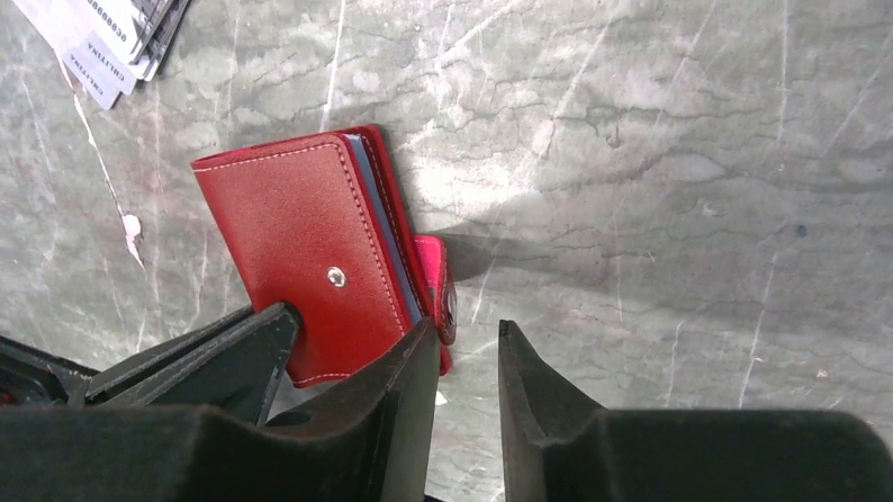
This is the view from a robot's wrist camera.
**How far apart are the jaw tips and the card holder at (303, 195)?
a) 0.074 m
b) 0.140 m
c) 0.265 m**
a

